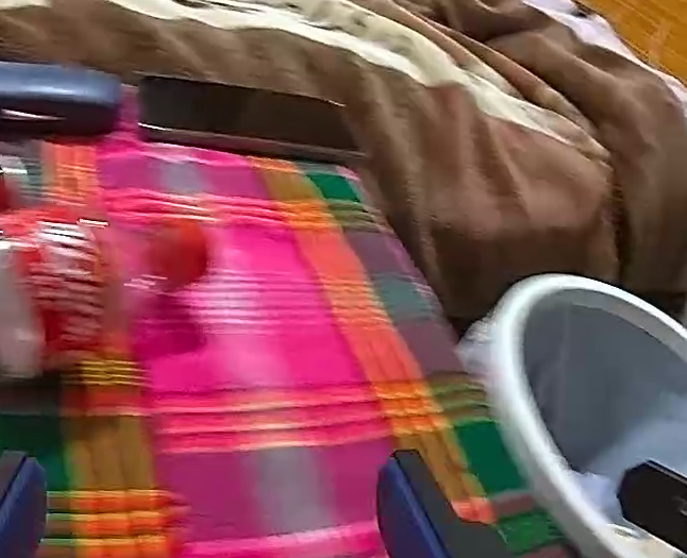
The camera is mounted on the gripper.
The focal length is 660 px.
**Question:** What's the distance from my viewpoint to the plaid cloth at (224, 557) (centimeters)? Return JSON.
**Answer:** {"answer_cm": 19.7}

**Question:** What is the depth value of the surface at (630, 12) (centimeters)? Return JSON.
**Answer:** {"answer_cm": 137.2}

**Question:** What's the depth of the surface at (679, 258) in this frame (centimeters)? Return JSON.
**Answer:** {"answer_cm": 89.5}

**Question:** Where along the depth axis is the surface at (82, 299), counting from the camera (centimeters)? Return JSON.
**Answer:** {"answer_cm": 20.1}

**Question:** At what distance from the camera does the surface at (235, 22) appear (centimeters)? Return JSON.
**Answer:** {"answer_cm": 68.6}

**Question:** How much distance separates the camera from the surface at (604, 169) (centimeters)? Return JSON.
**Answer:** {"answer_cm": 84.2}

**Question:** Can you tell if the surface at (288, 376) is closer to the camera than the surface at (406, 147)? Return JSON.
**Answer:** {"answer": true}

